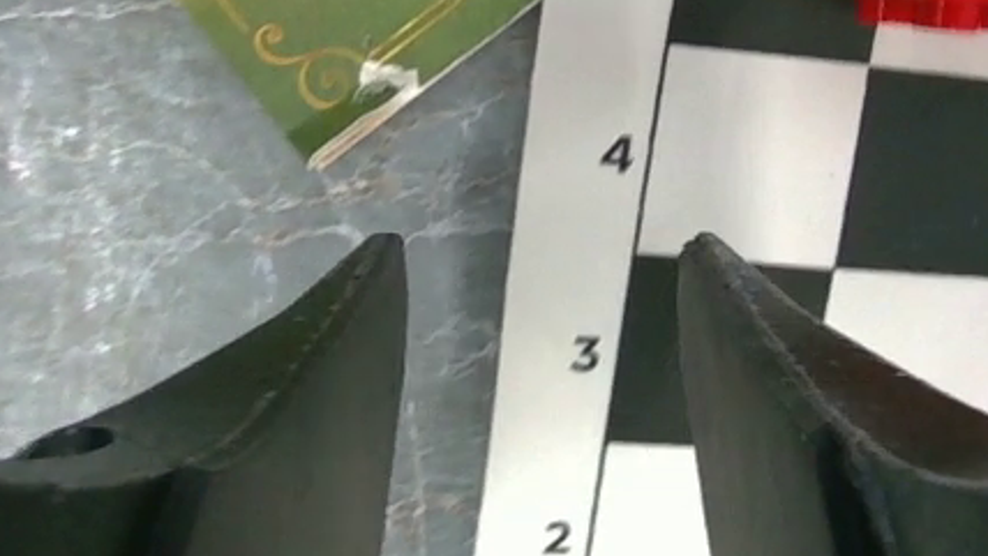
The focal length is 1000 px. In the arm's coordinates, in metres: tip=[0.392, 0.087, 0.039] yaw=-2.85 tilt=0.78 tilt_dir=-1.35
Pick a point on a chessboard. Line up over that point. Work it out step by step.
Chessboard: pixel (956, 181)
Going straight down, the gripper lands at: (534, 220)
Offset right in the image ≈ 0.077 m
Offset up in the image ≈ 0.005 m
Image right, in the arm's axes = (cos(yaw), sin(yaw)) = (cos(-2.85), sin(-2.85)) = (-0.958, -0.287)
Image up, in the arm's axes = (-sin(yaw), cos(yaw)) = (0.287, -0.958)
Move = offset right × image right + offset up × image up = 0.077 × (-0.958, -0.287) + 0.005 × (0.287, -0.958) = (-0.072, -0.027) m
New position = tip + move = (0.392, 0.087) + (-0.072, -0.027) = (0.320, 0.060) m
Length of the move = √((-0.072)² + (-0.027)²) = 0.077 m
Lined up before moving (within 0.02 m)? 0.077 ≥ 0.02, so no
